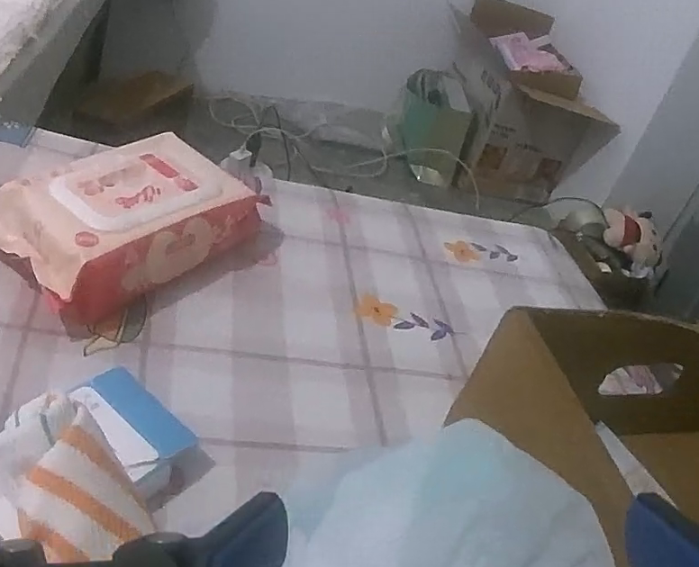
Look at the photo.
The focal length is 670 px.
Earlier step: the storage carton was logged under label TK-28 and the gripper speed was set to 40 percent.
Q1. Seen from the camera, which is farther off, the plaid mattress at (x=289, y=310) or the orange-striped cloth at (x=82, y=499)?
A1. The plaid mattress

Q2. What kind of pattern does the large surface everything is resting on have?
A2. Plaid with flowers

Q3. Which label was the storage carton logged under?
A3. TK-28

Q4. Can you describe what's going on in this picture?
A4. A pink pack of wipes, a striped cloth, a blue and white box and a cardboard box with a handle hole sit on a bed-like surface, with cables, more boxes and a plush toy behind it.

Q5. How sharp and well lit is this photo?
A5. Slightly blurry and dim

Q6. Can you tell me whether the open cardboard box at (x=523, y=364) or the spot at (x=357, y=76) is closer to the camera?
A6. The open cardboard box at (x=523, y=364)

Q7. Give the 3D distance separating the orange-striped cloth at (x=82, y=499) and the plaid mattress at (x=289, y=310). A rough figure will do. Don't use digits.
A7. Twenty-eight centimetres

